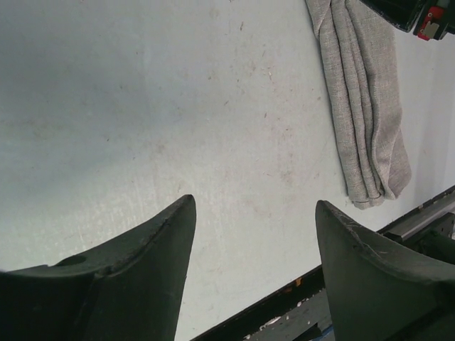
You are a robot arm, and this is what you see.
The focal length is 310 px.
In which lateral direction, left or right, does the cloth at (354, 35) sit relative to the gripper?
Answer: right
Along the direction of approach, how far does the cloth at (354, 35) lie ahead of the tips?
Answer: 16.5 centimetres
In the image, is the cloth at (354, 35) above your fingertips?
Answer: yes
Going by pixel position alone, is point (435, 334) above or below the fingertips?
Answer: below
